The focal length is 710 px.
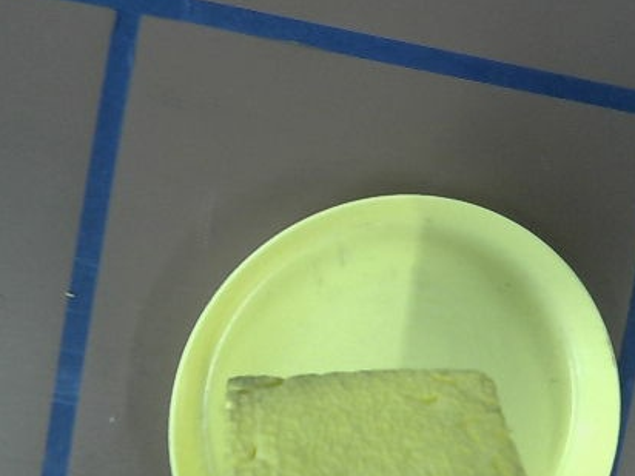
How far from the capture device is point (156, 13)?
0.284 metres

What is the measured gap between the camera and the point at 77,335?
284mm

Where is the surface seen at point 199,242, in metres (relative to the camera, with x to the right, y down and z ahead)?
(-0.048, 0.002, 0.289)

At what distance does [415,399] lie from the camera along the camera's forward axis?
0.142 m

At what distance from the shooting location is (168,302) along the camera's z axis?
28.8 cm

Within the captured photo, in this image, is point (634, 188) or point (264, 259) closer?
point (264, 259)

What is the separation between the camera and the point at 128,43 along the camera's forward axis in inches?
11.12

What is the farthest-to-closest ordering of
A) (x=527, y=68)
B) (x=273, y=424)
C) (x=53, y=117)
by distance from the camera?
1. (x=527, y=68)
2. (x=53, y=117)
3. (x=273, y=424)

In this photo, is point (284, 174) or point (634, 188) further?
point (634, 188)

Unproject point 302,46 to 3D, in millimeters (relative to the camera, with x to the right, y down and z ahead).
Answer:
(-6, -77, 292)

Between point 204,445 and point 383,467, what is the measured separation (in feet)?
0.563

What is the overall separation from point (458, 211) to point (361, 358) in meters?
0.072

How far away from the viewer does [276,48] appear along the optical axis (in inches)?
11.43

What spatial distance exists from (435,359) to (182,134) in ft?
0.460

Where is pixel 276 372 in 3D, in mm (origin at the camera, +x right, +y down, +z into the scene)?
(-17, 55, 292)

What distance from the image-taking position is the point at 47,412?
0.929ft

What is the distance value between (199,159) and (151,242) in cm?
3.9

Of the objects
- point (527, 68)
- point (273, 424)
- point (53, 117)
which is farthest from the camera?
point (527, 68)

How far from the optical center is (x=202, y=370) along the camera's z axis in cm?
28.3

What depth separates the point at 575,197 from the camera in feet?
1.016

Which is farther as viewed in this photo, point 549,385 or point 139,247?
point 549,385

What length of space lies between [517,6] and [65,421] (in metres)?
0.252

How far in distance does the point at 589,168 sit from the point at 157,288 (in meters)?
0.190
